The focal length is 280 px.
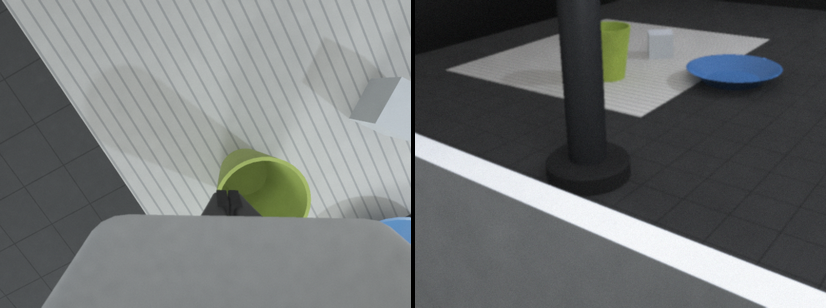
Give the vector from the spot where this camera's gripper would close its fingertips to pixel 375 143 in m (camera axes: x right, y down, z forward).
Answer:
(0.167, -0.036, 0.134)

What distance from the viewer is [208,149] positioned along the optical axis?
0.292 metres

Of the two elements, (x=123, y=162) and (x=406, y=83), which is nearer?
(x=406, y=83)

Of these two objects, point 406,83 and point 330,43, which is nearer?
point 406,83

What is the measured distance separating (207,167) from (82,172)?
0.427 ft

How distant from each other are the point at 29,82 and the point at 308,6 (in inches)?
10.87

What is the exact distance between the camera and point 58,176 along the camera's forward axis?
0.962 ft

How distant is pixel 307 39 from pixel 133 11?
16.7cm

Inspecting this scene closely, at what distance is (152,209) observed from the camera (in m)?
0.305

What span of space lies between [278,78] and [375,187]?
16.3 centimetres

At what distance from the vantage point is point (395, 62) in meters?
0.279

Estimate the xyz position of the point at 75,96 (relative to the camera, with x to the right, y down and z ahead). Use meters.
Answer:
(-0.127, -0.056, 0.275)

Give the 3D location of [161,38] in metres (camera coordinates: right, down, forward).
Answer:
(-0.042, -0.109, 0.266)

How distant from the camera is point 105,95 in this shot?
27.6 centimetres

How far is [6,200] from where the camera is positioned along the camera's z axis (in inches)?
11.69

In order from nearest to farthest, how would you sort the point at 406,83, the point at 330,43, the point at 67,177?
the point at 406,83, the point at 330,43, the point at 67,177

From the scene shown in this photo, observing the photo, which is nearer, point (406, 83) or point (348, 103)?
point (406, 83)

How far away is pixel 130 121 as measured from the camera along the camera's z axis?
28.2cm

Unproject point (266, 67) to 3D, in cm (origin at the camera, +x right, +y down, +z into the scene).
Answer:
(6.0, -8.5, 27.5)

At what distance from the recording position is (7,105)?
0.902 feet

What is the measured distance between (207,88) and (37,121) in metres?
0.172

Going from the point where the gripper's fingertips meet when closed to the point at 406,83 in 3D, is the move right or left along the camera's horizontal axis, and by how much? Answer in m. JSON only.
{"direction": "right", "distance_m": 0.160}

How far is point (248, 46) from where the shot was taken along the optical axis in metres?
0.270

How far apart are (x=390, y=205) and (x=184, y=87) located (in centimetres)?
26.2

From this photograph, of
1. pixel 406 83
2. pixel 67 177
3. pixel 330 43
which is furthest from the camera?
pixel 67 177

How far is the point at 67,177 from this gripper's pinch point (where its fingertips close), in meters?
0.204
